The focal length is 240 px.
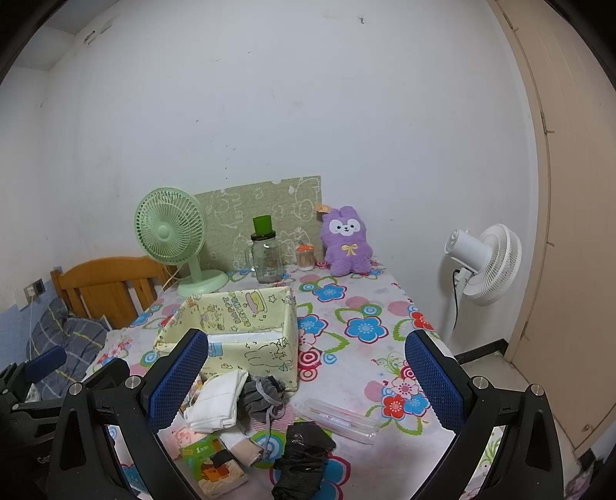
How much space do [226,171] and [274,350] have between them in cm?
62.7

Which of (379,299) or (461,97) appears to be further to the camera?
(461,97)

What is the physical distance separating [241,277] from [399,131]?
714 millimetres

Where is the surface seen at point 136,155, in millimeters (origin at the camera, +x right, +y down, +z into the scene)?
(-628, -400, 642)

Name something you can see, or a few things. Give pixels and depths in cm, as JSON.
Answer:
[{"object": "white floor fan", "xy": [485, 265], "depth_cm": 60.4}]

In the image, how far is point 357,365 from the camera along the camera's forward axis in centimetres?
33.3

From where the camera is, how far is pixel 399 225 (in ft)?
2.518

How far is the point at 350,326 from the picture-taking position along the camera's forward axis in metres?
0.434

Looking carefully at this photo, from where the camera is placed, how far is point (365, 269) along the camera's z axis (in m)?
0.652

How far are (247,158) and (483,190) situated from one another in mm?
898

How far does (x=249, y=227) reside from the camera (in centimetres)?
76.1

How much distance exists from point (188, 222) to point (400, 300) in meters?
0.540

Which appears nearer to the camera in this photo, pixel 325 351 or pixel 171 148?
pixel 325 351

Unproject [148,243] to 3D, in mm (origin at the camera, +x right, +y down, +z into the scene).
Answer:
(-429, -55, 542)

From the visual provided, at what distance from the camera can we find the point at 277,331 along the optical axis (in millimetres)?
419

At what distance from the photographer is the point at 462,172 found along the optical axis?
0.701 meters

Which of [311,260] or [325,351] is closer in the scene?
[325,351]

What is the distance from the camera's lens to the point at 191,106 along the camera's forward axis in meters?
0.603
